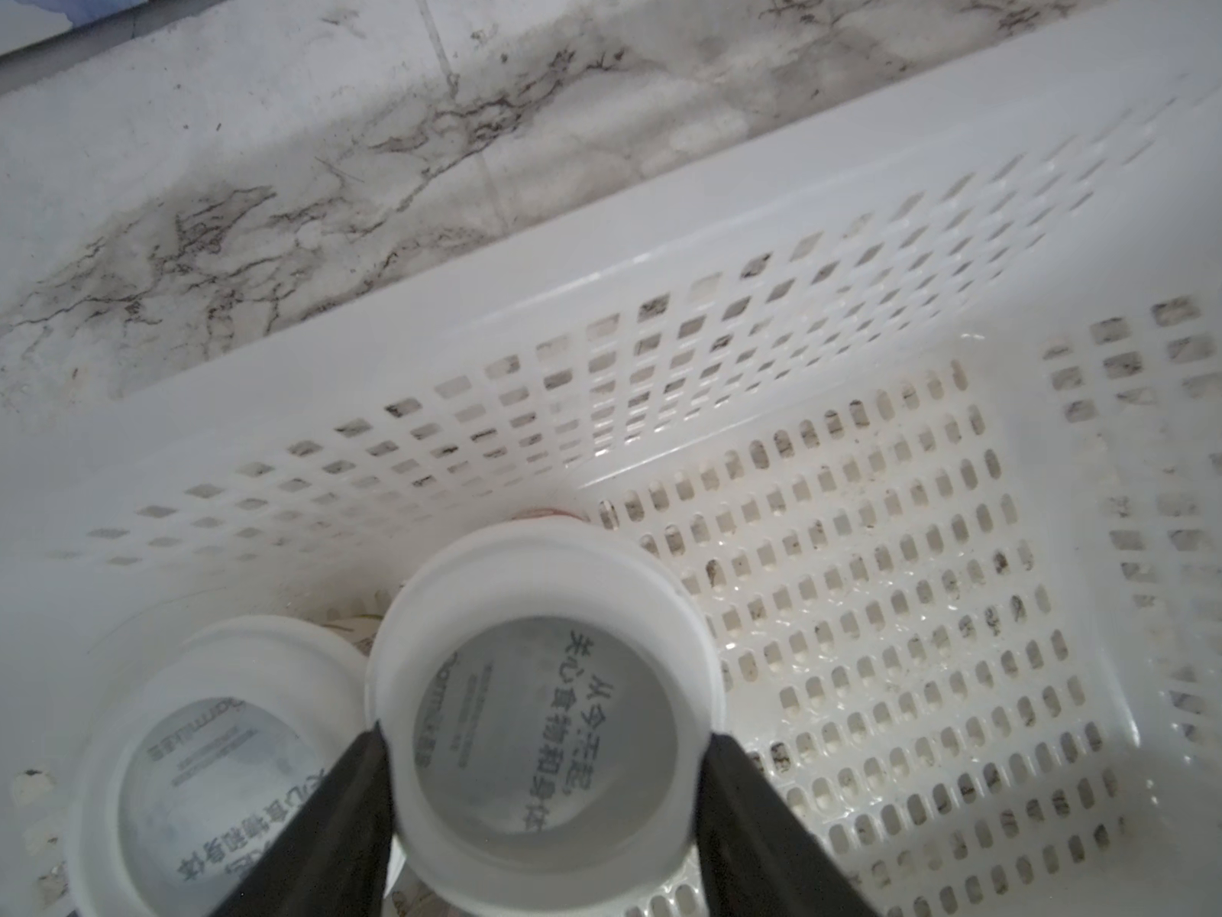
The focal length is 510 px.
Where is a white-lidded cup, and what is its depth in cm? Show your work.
Pixel: (541, 797)
Edges: (390, 760), (720, 673)
Span in pixels = √((720 − 390)² + (760 − 673)²) = 341 px
Physical span ≈ 5.6 cm
Depth = focal length × physical span / span in pixels = 510 × 5.6 / 341 = 8.4 cm
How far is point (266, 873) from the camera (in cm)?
6.2
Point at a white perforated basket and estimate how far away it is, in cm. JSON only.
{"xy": [881, 364], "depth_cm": 17.8}
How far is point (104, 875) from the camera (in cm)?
10.1
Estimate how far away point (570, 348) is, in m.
0.098
